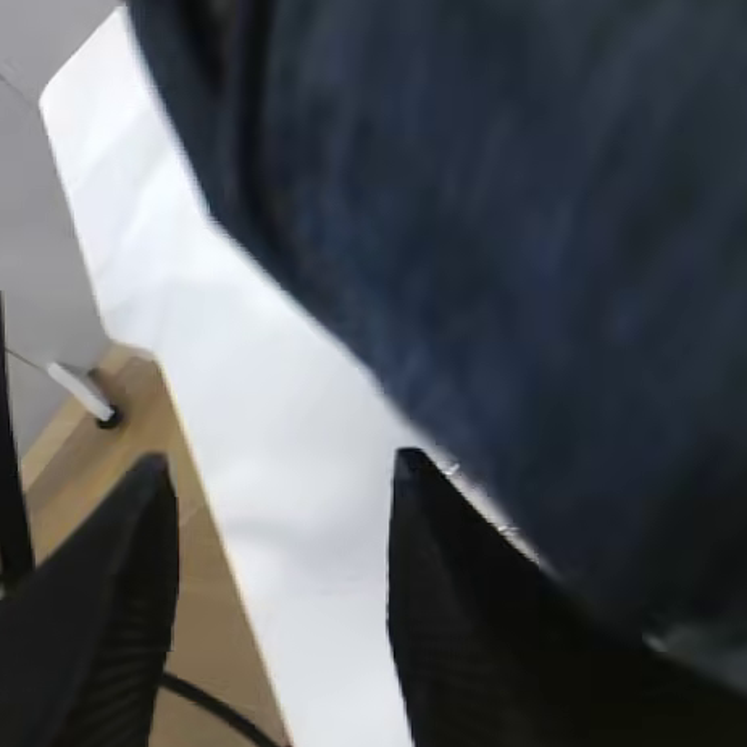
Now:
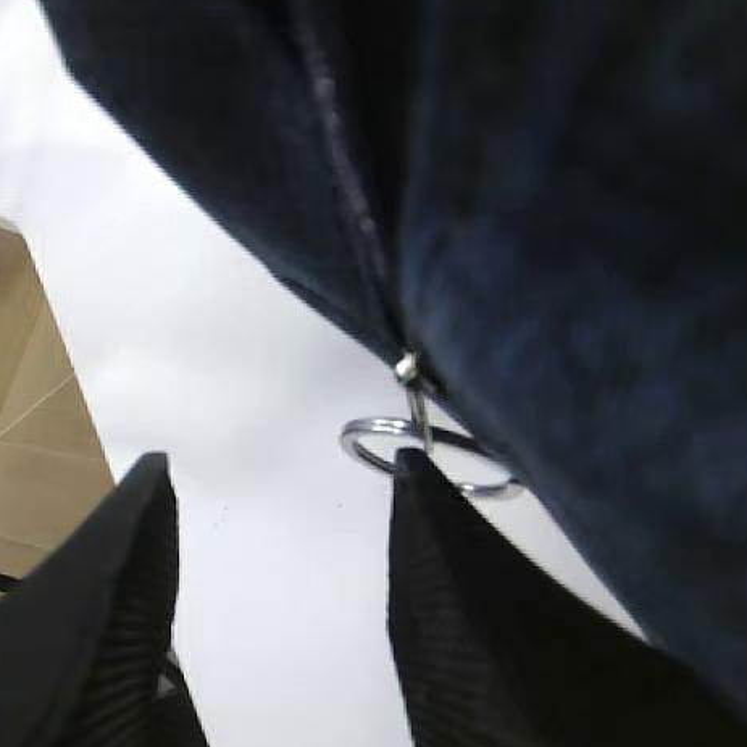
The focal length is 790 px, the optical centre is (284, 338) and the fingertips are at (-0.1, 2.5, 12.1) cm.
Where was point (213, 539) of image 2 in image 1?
[305, 611]
